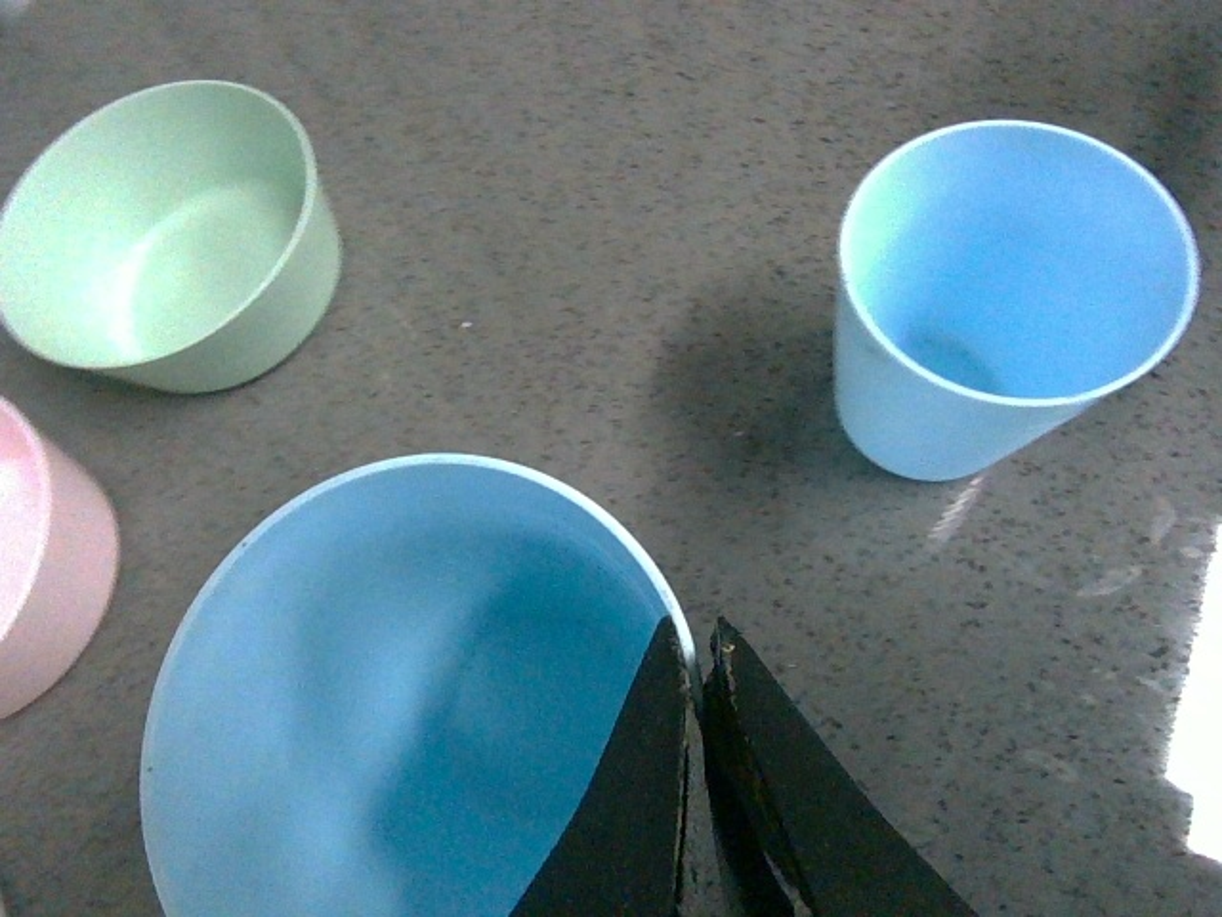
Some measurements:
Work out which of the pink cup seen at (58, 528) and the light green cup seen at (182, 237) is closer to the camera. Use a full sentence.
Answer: Looking at the pink cup seen at (58, 528) and the light green cup seen at (182, 237), the camera sits closer to the pink cup.
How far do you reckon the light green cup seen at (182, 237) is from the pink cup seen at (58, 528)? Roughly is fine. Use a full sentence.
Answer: A string stretched from the light green cup seen at (182, 237) to the pink cup seen at (58, 528) would measure 6 inches.
